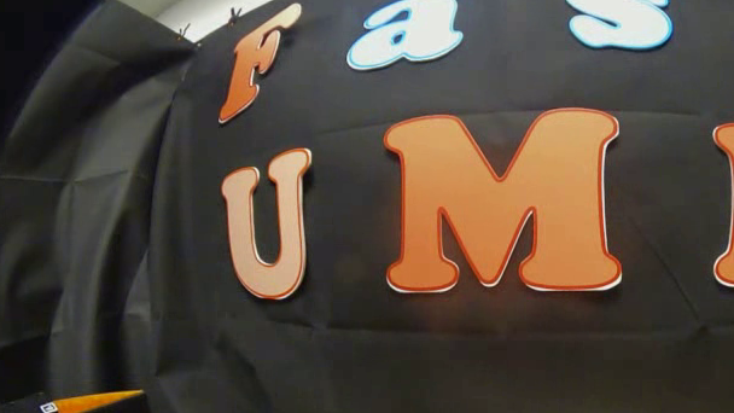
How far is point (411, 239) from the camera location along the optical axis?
0.604 m

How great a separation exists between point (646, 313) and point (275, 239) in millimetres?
664

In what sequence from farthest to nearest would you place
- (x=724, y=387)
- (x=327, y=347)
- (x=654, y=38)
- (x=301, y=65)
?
1. (x=301, y=65)
2. (x=327, y=347)
3. (x=654, y=38)
4. (x=724, y=387)

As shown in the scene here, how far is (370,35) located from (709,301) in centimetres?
82.7

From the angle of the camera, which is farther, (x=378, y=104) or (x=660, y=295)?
(x=378, y=104)

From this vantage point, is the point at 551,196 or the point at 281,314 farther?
the point at 281,314

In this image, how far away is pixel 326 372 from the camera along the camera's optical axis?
0.687 m

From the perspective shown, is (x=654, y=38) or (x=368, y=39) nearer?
(x=654, y=38)

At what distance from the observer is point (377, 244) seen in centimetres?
63.8

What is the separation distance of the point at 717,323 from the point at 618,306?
0.554ft

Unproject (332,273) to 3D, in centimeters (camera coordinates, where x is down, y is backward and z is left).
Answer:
(12.7, -67.7, 6.2)

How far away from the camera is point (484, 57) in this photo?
2.007 ft

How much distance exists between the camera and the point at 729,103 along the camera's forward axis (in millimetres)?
395

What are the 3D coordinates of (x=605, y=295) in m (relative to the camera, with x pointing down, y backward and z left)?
(0.133, -0.452, -0.328)

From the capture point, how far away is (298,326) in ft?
2.377

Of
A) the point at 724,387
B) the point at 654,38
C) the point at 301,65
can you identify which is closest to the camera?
the point at 724,387

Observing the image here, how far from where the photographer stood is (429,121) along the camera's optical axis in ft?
2.034

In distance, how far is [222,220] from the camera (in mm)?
833

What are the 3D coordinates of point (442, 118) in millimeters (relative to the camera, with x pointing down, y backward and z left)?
(-160, -609, -109)

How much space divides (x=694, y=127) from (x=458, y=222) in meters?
0.397

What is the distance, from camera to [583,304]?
46.8 centimetres

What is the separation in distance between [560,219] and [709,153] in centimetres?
25.8

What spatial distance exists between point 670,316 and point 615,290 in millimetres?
102
